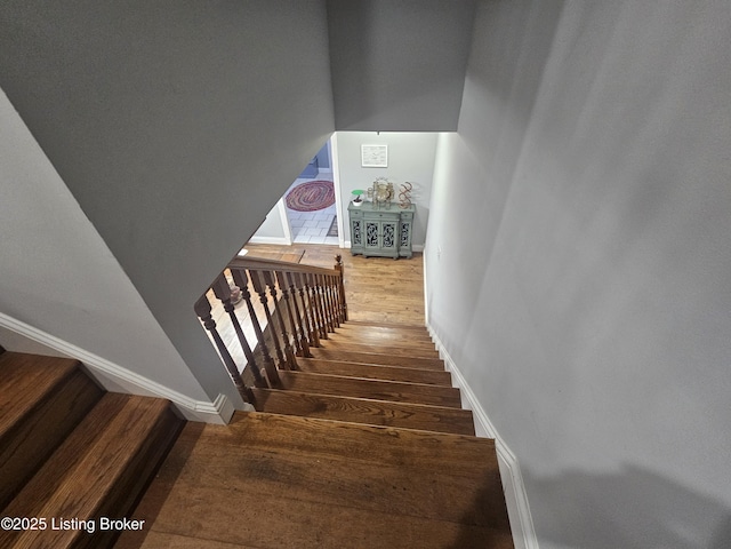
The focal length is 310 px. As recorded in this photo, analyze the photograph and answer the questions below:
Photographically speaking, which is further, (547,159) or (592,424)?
(547,159)

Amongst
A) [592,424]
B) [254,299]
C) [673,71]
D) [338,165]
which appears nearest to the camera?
[673,71]

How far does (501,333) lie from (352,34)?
217 cm

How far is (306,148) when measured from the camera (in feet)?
6.73

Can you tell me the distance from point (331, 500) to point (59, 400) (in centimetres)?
107

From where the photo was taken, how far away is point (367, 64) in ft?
7.40

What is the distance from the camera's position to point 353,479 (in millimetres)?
1238

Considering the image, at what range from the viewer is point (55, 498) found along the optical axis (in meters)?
1.01

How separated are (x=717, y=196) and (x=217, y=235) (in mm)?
1264

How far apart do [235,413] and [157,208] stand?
3.27ft

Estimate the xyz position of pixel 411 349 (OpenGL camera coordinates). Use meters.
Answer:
(0.44, -0.71, -2.98)

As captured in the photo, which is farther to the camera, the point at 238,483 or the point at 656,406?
the point at 238,483

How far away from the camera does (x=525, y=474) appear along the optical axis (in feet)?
3.53

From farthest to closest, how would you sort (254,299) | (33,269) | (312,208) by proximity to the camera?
(312,208) > (254,299) > (33,269)

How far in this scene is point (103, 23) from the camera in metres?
0.66

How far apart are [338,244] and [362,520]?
4.42 metres

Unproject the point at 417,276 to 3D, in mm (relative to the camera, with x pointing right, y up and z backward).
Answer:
(768, -25, -4656)

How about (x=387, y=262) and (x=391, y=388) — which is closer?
(x=391, y=388)

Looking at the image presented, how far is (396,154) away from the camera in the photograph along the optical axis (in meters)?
4.30

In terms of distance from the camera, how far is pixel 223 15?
1.09 meters

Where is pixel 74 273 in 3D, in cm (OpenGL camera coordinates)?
(-75, 0, -81)

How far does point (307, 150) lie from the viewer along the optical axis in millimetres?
2084

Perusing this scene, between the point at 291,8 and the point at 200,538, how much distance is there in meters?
2.31
